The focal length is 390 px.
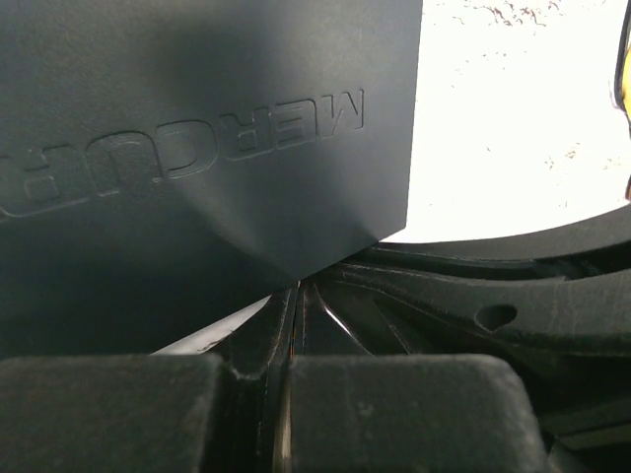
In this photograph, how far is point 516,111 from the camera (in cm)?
22.9

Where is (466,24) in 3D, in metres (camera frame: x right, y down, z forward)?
(0.066, -0.097, 0.171)

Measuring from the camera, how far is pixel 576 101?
0.281 metres

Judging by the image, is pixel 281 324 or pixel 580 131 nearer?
pixel 281 324

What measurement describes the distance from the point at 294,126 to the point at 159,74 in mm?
35

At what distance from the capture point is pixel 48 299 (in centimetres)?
7.7

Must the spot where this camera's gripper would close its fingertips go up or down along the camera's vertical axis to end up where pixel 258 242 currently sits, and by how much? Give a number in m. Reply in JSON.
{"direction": "up", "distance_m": 0.018}

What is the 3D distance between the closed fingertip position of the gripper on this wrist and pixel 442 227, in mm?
110

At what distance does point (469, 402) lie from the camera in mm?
31

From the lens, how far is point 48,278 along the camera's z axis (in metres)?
0.076

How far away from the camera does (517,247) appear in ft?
0.360

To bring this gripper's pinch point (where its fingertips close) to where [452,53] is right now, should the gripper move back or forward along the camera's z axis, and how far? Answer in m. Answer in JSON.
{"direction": "forward", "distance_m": 0.023}

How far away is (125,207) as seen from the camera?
0.080m

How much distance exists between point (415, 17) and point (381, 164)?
0.143ft

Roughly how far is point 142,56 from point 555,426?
0.117 meters

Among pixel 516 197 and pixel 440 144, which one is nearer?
pixel 440 144

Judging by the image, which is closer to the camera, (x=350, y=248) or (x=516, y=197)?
(x=350, y=248)

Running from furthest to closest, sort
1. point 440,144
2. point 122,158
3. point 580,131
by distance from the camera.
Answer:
point 580,131
point 440,144
point 122,158

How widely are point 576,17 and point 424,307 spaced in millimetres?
238

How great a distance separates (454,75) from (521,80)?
0.225ft

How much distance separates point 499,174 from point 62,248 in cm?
24.0

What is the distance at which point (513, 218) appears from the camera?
282mm

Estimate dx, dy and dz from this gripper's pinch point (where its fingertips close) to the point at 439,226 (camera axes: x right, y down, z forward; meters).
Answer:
(0.075, -0.027, 0.070)

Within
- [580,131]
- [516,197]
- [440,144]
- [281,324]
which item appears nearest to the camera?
[281,324]

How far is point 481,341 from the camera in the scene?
0.100 metres

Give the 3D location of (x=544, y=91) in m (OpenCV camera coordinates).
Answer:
(0.144, -0.095, 0.243)

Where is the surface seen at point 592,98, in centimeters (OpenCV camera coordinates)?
(21.4, -11.2, 29.8)
